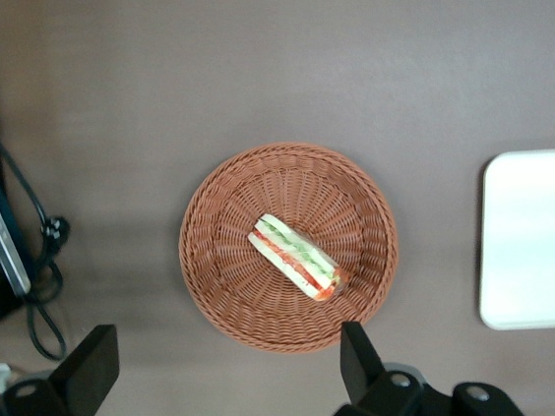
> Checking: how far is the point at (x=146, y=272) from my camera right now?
Approx. 22.9 in.
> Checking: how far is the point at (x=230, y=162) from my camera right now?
Approx. 19.6 in.
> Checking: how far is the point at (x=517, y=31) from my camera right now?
Approx. 20.5 in.
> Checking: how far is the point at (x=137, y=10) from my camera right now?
Approx. 20.4 in.
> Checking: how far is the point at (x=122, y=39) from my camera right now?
Approx. 20.7 in.
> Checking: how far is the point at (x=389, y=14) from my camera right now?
Approx. 20.4 in.
